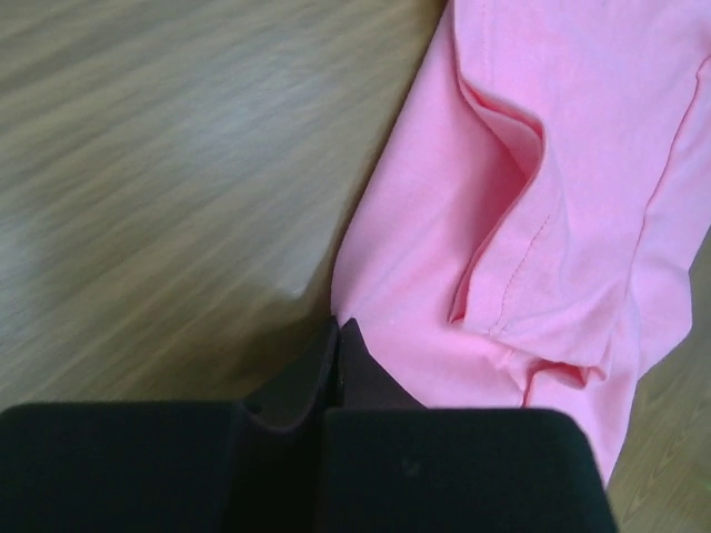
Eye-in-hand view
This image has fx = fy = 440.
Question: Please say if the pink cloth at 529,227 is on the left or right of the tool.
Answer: right

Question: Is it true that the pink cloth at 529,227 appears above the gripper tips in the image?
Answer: yes

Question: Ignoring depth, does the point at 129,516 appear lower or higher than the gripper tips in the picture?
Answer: lower

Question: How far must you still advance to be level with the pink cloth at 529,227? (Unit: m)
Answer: 0.041

